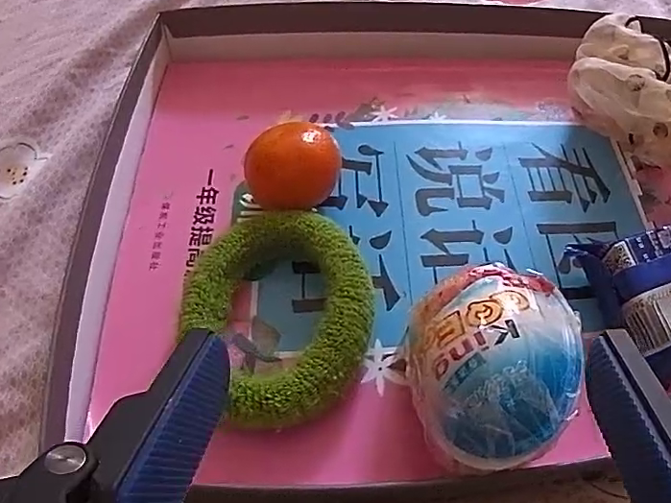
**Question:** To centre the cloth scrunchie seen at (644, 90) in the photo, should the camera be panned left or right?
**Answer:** right

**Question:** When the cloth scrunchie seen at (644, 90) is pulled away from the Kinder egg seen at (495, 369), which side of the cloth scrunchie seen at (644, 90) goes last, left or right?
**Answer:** left

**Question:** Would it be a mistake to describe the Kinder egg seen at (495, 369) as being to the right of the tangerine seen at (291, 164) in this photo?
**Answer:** no

